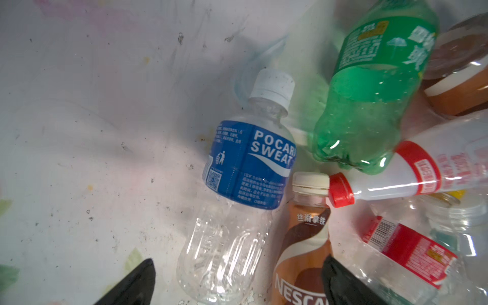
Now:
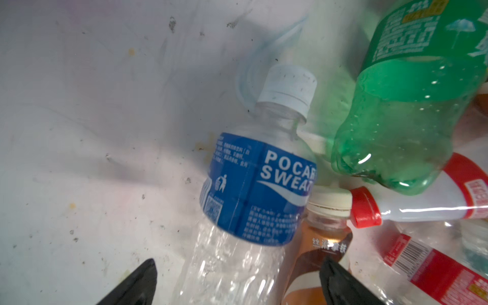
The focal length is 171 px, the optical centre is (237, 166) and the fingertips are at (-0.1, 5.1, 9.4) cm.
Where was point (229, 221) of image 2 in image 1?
[226, 186]
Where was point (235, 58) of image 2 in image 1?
[231, 66]
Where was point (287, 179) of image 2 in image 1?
[271, 152]
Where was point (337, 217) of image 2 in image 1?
[317, 195]
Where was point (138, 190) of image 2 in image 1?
[148, 175]
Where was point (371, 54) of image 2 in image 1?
[338, 63]
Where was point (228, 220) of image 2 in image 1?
[226, 186]
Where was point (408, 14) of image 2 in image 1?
[362, 33]
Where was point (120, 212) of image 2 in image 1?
[131, 194]
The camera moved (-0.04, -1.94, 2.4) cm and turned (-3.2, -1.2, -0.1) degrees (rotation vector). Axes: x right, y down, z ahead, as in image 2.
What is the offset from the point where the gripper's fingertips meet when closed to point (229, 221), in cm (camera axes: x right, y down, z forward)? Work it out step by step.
Match in image 1: (226, 186)
Lens distortion: small
Corrected for the turn = (226, 186) rotated by (3.2, 1.2, 0.1) degrees = (230, 176)
Disparity in y = 176 - 221 = -45 px
Pixels from centre = 176 - 166 = 10 px
Depth = (focal length × move down - pixels from centre × move ahead) / disparity = (171 × (-1.94) - 10 × 2.4) / (-45) = (-331.74 - 24) / (-45) = -355.74 / (-45) = 7.9 cm
Right of the camera = (x - centre x) × depth / focal length = (229 - 237) × 7.9 / 171 = -0.4 cm
Down from the camera = (y - centre y) × depth / focal length = (221 - 166) × 7.9 / 171 = 2.5 cm
Offset = (right, down, depth) - fingertips = (-0.4, 2.5, 7.9) - (-0.1, 5.1, 9.4) = (-0.3, -2.6, -1.5) cm
Between the fingers? no
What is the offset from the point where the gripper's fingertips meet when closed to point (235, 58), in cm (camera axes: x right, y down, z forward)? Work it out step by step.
Match in image 1: (231, 66)
Lens distortion: small
Corrected for the turn = (231, 66) rotated by (3.2, 1.2, 0.1) degrees = (235, 53)
Disparity in y = 53 - 58 = -5 px, too small to triangulate
Depth by eye ≈ 12.9 cm
Right of the camera ≈ -0.2 cm
Down from the camera ≈ -7.6 cm
Offset = (right, down, depth) - fingertips = (-0.2, -7.6, 12.9) - (-0.1, 5.1, 9.4) = (-0.1, -12.7, 3.5) cm
Between the fingers? no
